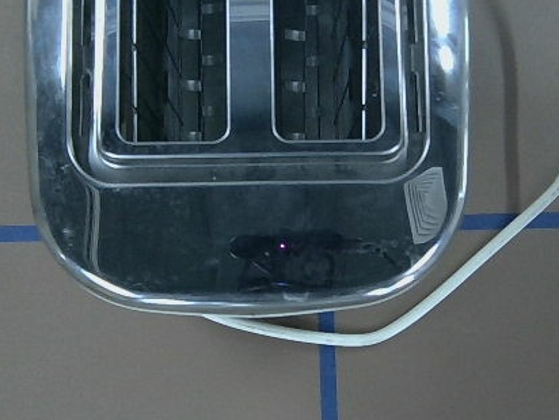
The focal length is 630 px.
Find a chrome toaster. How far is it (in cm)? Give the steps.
Pixel: (243, 99)
Edge pixels: (29, 114), (466, 114)
Apparent size = 466 - 29 = 437 px
Actual size ~ 15.1 cm
Distance from the camera = focal length * actual size / apparent size = 630 * 15.1 / 437 = 21.8 cm
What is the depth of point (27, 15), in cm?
22.2
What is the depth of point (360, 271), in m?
0.212
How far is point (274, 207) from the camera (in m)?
0.212
